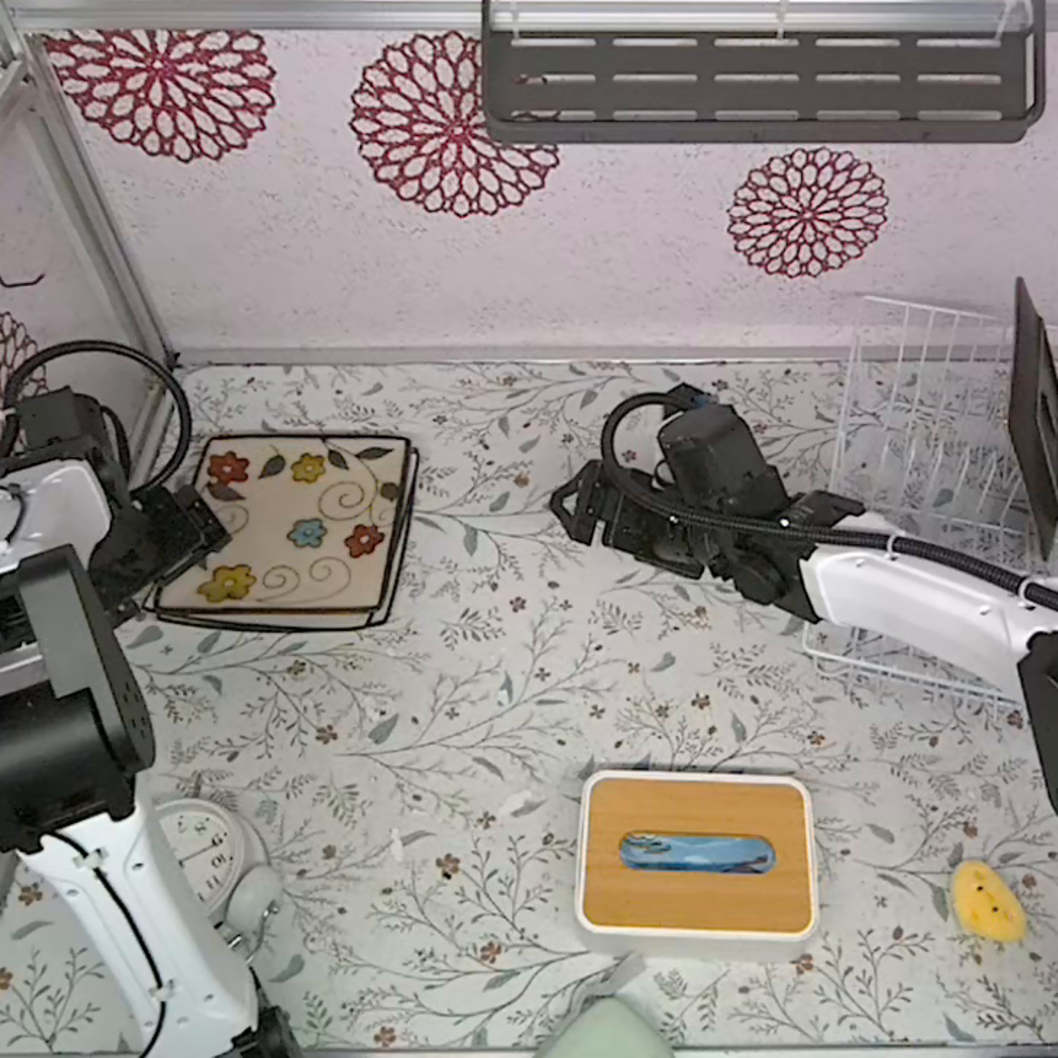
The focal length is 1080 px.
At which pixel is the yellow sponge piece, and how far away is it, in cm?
(983, 901), 83.3 cm
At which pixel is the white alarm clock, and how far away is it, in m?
(221, 856), 0.837 m
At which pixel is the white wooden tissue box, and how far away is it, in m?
(662, 856), 0.854 m
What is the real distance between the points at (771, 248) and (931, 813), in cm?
60.5
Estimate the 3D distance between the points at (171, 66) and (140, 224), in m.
0.20
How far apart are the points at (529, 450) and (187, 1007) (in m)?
0.64
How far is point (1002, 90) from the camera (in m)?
0.95
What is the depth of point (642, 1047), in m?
0.75
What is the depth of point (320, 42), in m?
0.98
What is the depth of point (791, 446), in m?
1.16
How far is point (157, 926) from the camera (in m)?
0.60
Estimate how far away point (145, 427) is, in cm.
123.0
